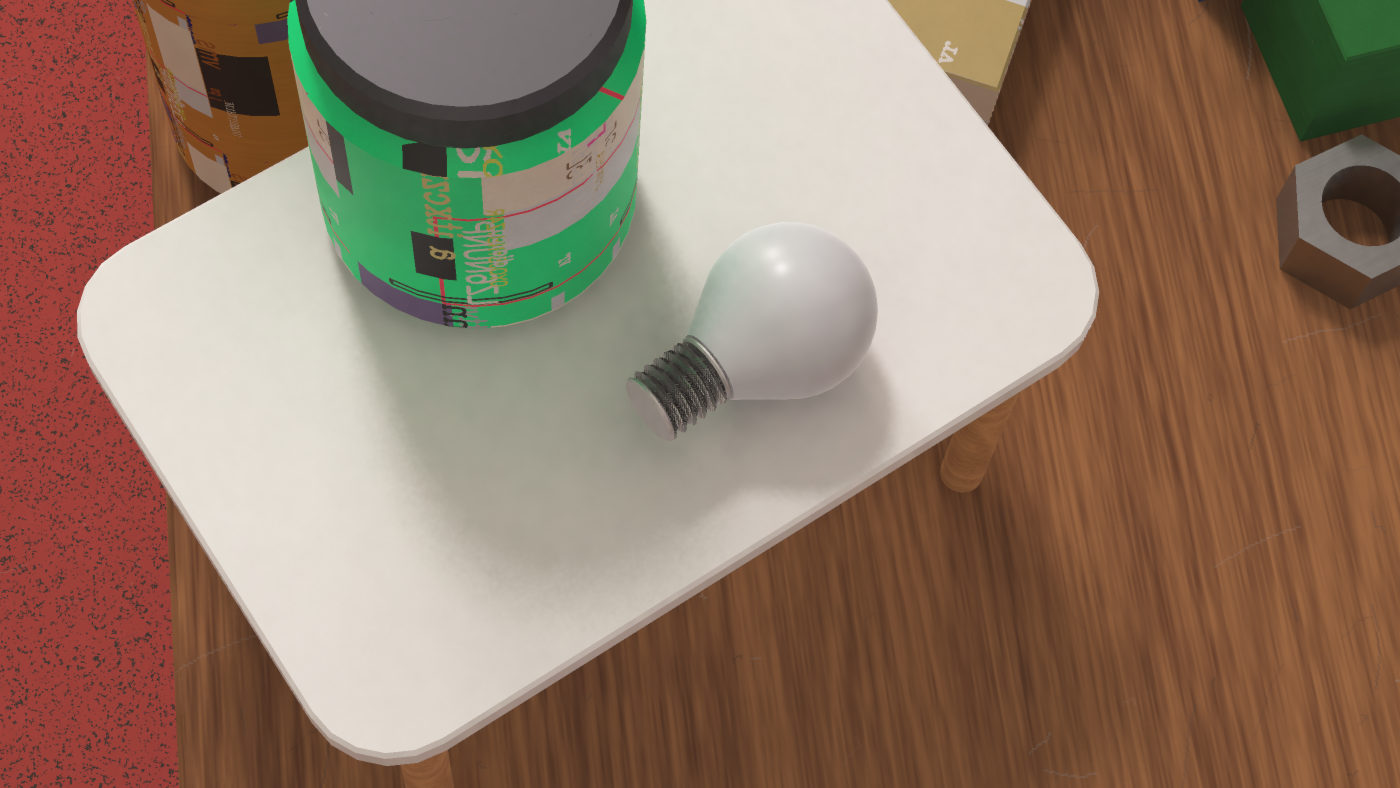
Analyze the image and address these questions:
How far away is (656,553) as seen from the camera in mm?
545

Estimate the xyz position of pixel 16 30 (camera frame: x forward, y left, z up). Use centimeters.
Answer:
(149.2, 40.9, 21.7)

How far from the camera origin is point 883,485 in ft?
2.190

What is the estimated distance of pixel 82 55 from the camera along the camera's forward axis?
1488mm

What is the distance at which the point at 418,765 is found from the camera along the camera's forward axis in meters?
0.568

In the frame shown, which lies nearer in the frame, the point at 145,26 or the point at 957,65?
the point at 145,26

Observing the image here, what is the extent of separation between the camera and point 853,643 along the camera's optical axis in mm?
650

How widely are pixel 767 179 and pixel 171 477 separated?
152 mm

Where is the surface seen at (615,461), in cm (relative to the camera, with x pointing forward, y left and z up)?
(55.3, 1.9, -1.5)

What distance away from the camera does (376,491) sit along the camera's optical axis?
0.548 m

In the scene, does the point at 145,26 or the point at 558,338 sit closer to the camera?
the point at 558,338

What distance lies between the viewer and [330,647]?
53.3 centimetres

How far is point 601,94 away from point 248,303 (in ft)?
0.372

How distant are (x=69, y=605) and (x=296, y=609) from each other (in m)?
0.862

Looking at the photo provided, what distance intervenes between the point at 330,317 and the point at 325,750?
0.128 meters

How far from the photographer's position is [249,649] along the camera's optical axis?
2.104 ft

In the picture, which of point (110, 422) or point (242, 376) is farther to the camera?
point (110, 422)

